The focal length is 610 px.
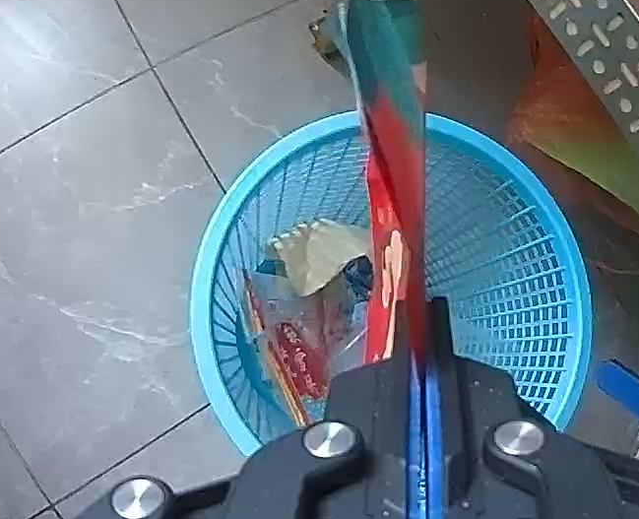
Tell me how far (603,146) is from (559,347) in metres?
0.199

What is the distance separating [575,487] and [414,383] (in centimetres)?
3.5

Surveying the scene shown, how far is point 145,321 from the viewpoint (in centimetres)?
50.7

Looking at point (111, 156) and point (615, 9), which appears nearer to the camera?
point (615, 9)

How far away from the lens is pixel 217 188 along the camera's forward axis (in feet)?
1.768

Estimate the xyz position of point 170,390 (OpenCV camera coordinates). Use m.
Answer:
(-0.129, 0.113, 0.503)

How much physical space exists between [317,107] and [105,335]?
0.289m

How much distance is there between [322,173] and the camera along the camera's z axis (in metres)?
0.384

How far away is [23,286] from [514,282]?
406 mm

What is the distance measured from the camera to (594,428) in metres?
0.580

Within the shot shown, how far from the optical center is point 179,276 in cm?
52.0

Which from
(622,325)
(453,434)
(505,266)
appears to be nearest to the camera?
(453,434)

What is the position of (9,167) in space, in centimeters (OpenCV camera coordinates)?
(-28.5, -7.3, 49.8)

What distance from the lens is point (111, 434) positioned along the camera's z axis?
0.486 metres

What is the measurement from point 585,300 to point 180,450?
347mm

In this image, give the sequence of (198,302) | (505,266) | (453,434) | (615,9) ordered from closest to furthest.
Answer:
(453,434), (615,9), (198,302), (505,266)

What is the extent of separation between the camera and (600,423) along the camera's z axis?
1.909ft

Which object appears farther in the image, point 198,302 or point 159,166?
point 159,166

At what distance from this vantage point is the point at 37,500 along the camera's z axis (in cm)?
46.1

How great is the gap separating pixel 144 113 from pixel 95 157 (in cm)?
6.1

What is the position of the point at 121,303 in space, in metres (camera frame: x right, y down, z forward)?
(-0.171, 0.041, 0.505)

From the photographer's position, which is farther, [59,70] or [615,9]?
[59,70]

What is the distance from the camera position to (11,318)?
1.579 feet
